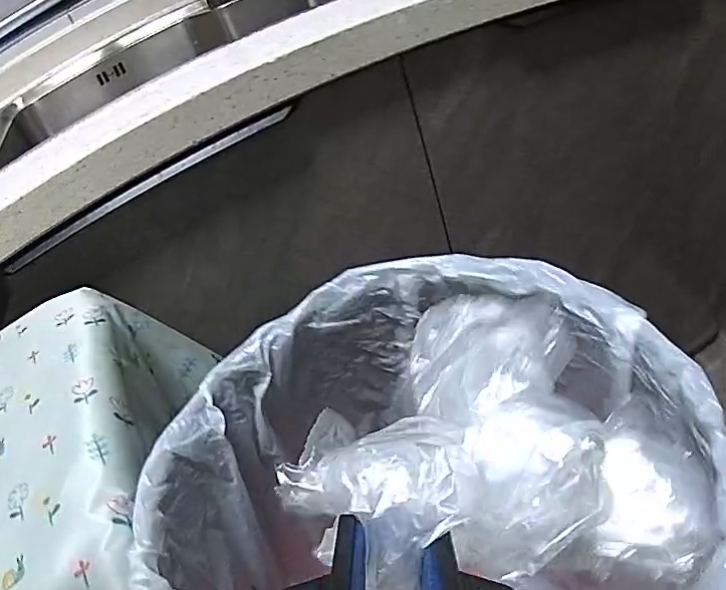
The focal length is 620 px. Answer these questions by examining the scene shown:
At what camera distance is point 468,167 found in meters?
0.625

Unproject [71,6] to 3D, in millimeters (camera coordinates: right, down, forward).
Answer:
(-478, -494, 876)

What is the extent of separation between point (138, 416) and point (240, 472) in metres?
0.087

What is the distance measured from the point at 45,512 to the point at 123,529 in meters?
0.054

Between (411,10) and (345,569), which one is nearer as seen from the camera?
(345,569)

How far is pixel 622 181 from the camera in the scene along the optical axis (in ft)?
2.374

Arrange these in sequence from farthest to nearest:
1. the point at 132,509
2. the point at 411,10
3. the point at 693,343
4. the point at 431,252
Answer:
the point at 693,343, the point at 431,252, the point at 411,10, the point at 132,509

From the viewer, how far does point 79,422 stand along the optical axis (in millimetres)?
312

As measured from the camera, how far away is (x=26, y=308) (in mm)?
499

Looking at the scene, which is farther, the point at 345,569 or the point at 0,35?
the point at 0,35

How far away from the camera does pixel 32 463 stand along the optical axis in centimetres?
30.1

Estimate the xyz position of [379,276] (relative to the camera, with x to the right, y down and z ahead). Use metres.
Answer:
(0.008, -0.009, 0.301)

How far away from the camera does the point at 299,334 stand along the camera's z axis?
0.995ft

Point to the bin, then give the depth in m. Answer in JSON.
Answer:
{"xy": [206, 495], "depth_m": 0.274}

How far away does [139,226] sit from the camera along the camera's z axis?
1.688ft

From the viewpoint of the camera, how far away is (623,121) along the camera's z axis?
67.2 centimetres

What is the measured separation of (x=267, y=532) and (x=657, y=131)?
0.664 metres

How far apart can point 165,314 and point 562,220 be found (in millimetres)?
461
